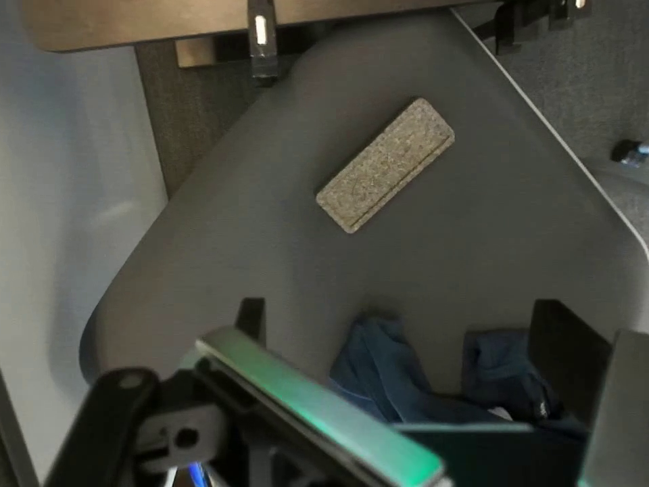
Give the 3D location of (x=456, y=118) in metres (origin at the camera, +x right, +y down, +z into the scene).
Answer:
(0.117, -0.111, 0.445)

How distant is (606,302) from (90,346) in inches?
21.07

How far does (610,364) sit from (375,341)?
376 millimetres

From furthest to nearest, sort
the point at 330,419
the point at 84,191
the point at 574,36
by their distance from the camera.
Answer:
the point at 574,36, the point at 84,191, the point at 330,419

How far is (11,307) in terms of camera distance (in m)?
0.51

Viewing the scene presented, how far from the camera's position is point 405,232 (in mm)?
474

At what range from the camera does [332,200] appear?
0.46 metres

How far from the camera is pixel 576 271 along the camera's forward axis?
1.635 ft

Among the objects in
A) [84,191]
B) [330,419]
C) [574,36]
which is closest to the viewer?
[330,419]

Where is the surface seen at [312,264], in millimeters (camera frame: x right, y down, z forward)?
(-12, 20, 475)

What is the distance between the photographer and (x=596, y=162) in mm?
1304

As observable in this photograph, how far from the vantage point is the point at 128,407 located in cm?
9.3

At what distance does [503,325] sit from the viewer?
1.683 feet

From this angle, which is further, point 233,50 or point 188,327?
point 233,50

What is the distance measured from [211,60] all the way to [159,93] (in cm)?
16.2

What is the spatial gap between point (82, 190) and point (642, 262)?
2.414 feet

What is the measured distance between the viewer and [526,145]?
0.46 metres

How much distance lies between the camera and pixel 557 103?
4.132 ft

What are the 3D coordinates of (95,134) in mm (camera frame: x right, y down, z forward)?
(-398, -190, 849)

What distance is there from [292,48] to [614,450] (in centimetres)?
44.3

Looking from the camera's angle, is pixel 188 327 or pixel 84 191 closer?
pixel 188 327

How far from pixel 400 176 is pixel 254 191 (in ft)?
0.44
